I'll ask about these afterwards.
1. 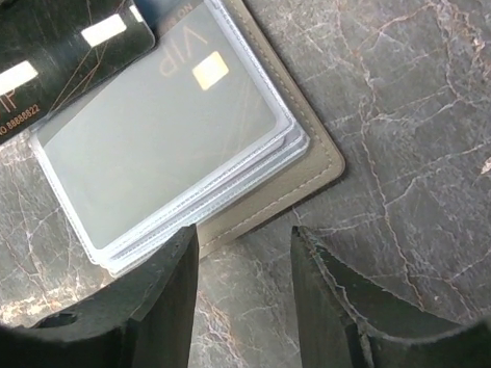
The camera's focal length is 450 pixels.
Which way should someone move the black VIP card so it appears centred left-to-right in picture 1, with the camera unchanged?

right

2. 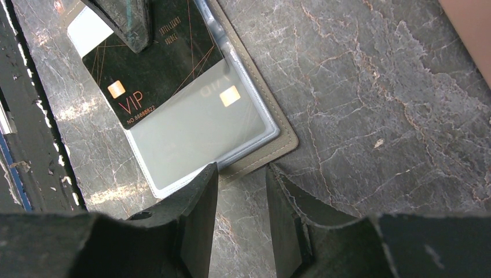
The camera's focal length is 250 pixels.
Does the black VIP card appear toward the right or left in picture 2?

left

